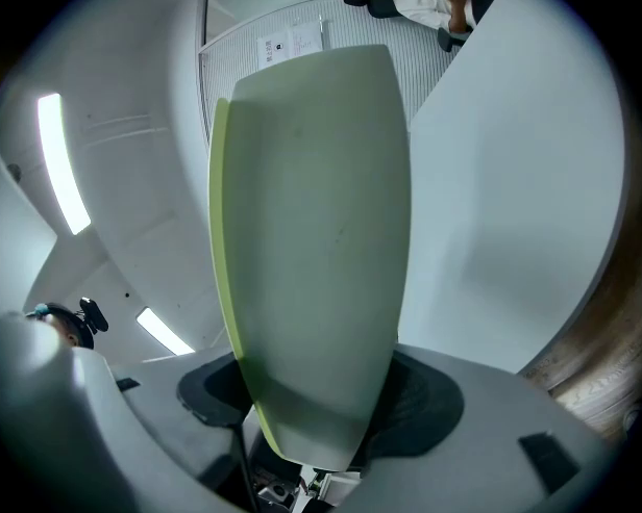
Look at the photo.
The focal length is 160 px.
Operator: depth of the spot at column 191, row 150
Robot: 1.09 m
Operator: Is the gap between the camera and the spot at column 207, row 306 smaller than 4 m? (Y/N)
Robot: Y
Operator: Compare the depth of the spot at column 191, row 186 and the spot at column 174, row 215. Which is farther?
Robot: the spot at column 174, row 215
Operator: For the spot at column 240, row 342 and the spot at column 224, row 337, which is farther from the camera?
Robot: the spot at column 224, row 337
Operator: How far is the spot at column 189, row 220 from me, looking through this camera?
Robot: 1.61 m
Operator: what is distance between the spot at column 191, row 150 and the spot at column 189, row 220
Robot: 0.87 m
